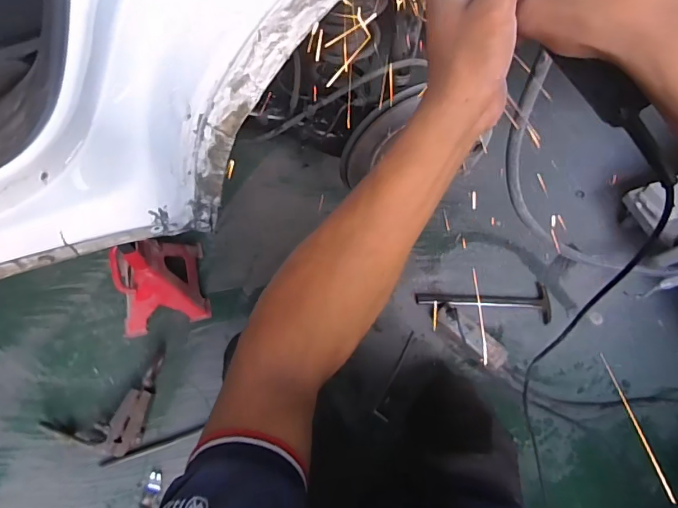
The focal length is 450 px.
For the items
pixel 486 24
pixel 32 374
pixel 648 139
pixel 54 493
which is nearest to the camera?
pixel 486 24

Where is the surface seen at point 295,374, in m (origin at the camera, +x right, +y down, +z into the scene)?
(-0.032, 0.087, 0.324)

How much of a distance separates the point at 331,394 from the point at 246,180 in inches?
23.27

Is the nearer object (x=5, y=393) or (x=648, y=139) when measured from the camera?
(x=648, y=139)

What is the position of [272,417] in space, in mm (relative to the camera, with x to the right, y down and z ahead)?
(-45, 111, 302)

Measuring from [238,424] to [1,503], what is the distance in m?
0.912

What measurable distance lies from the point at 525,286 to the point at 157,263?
0.859 meters

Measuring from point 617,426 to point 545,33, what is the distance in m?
0.961

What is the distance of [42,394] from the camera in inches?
37.96

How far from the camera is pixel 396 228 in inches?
12.78

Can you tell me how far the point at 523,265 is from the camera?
3.706ft

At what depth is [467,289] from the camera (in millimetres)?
1109

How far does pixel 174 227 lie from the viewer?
674 millimetres

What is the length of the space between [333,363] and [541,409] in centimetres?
83.7

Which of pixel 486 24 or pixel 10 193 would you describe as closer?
pixel 486 24

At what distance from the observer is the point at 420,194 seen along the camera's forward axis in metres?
0.323

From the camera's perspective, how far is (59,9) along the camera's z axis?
45.9cm

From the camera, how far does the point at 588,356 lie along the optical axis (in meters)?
1.040

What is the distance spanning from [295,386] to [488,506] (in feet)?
1.587

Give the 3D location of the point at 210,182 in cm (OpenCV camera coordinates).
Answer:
(-15.3, -8.5, 53.1)

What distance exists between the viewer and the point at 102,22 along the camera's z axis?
0.462 m

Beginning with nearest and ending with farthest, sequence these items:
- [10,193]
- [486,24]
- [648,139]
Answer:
[486,24] < [648,139] < [10,193]

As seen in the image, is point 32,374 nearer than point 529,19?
No
